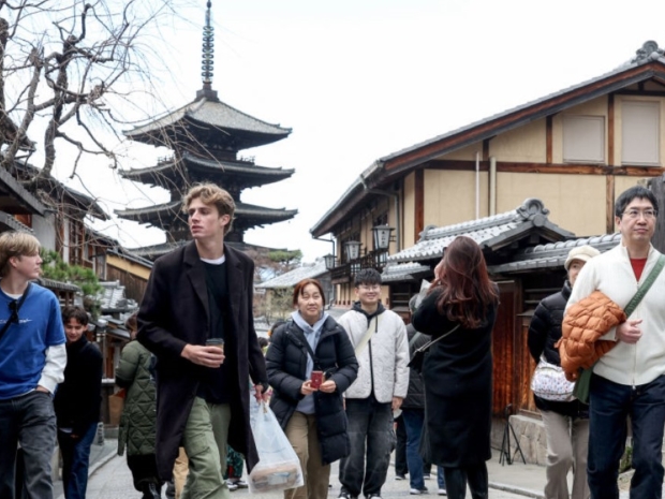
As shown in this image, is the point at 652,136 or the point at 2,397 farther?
the point at 652,136

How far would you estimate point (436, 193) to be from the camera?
21.6 metres

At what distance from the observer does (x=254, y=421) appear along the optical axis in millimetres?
5640

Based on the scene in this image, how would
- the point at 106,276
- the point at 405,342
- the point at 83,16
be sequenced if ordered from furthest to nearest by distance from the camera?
the point at 106,276
the point at 83,16
the point at 405,342

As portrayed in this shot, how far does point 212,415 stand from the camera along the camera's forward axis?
4970mm

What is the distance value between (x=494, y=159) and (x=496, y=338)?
8192 mm

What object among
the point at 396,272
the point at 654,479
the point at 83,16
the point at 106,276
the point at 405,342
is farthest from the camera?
the point at 106,276

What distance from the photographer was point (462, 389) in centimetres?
622

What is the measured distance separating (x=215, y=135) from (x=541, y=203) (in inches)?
1376

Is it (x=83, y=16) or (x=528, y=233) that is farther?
(x=528, y=233)

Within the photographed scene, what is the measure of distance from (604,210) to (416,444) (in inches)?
563

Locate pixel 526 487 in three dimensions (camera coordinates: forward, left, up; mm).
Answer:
(9717, -1996, -2455)

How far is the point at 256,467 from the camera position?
5.53 meters

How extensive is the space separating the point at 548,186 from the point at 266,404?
684 inches

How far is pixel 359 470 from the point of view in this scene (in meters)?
8.15

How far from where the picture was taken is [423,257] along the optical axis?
1470 centimetres

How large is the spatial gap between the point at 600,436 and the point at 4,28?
25.6 ft

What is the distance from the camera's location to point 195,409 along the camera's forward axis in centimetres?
486

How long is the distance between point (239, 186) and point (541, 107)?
28814 mm

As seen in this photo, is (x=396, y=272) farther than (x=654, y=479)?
Yes

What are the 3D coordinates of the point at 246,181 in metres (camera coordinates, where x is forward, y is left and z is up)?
(48.16, 4.39, 3.44)

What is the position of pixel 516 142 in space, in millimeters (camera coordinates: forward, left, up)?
(21864, -4269, 2488)

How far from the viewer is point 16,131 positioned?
11773 millimetres
